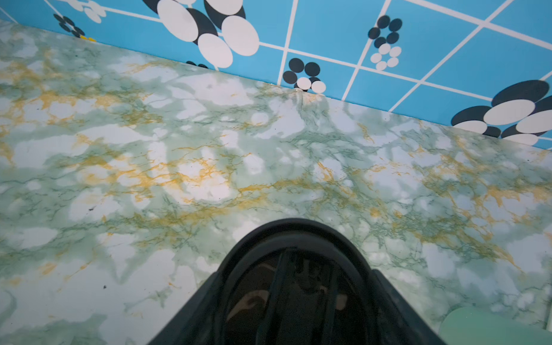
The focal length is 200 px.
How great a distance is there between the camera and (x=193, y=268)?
0.250 m

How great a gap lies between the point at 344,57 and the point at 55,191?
1.386ft

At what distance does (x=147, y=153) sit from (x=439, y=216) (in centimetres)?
43.8

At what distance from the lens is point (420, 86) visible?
299mm

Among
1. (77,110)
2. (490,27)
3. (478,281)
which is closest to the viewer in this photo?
(490,27)

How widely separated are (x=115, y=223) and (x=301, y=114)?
29.7cm

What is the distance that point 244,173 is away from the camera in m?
0.293

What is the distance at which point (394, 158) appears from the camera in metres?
0.317

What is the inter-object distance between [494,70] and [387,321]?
1.207ft

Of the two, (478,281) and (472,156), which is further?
(472,156)

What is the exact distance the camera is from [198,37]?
1.023 feet

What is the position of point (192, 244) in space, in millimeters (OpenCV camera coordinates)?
(-104, 84, 259)

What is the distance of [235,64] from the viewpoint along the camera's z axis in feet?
1.104

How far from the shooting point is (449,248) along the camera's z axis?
0.888 ft

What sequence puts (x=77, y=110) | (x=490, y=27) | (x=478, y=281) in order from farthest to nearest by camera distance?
(x=77, y=110)
(x=478, y=281)
(x=490, y=27)

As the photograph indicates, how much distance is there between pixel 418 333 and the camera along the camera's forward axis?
60mm

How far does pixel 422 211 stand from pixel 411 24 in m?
0.238

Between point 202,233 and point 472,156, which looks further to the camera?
point 472,156

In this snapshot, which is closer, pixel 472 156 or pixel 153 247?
pixel 153 247

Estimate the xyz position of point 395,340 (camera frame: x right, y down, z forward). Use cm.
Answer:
(4.2, 5.5, 6.8)

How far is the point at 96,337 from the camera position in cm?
22.7

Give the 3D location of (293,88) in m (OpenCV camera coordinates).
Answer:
(0.033, -0.141, 0.352)

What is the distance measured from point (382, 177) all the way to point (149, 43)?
1.404 feet
